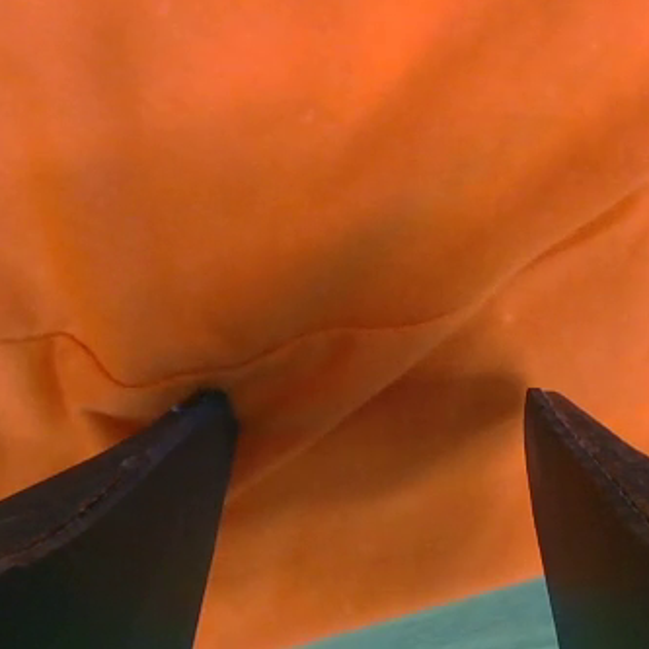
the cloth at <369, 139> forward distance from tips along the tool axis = 0.03 metres
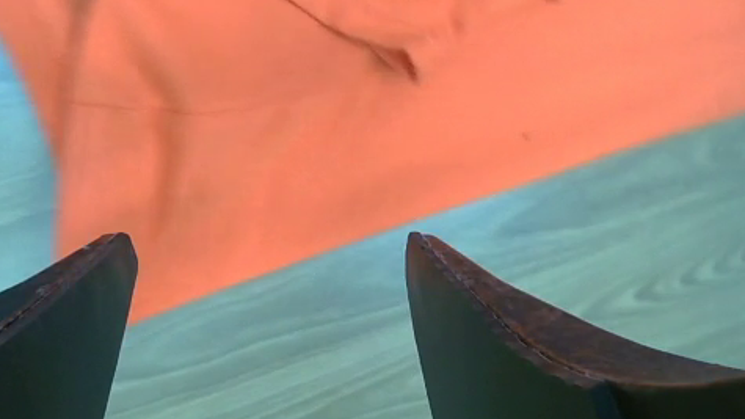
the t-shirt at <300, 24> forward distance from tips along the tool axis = 0.13 metres
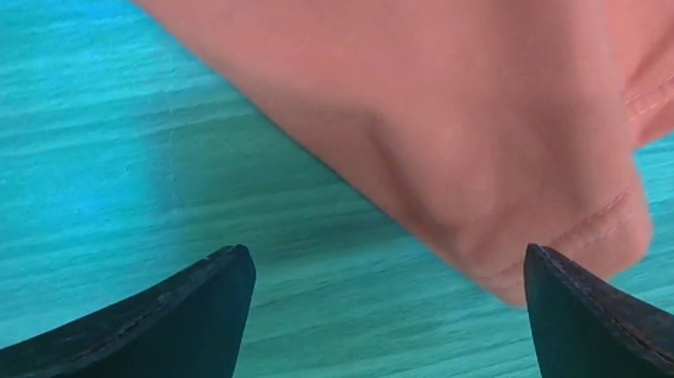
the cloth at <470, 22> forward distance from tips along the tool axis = 0.06 metres
